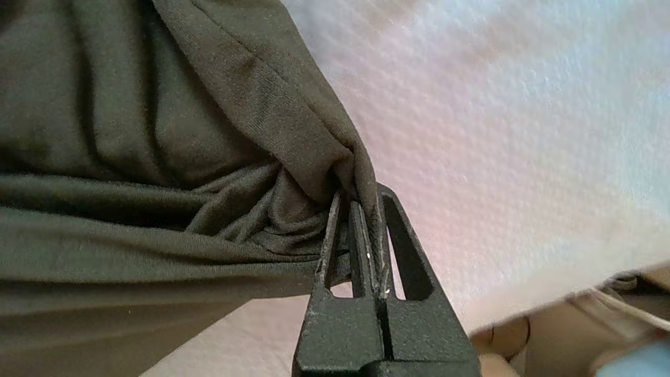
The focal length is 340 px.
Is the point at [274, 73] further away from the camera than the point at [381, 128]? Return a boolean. False
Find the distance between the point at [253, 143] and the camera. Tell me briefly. The depth is 13.7 cm.
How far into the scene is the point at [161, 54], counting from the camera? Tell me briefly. About 12.5 cm.
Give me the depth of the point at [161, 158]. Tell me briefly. Approximately 13.3 cm.
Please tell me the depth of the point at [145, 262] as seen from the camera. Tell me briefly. It's 13.1 cm away.
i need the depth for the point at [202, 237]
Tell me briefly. 13.3 cm from the camera.
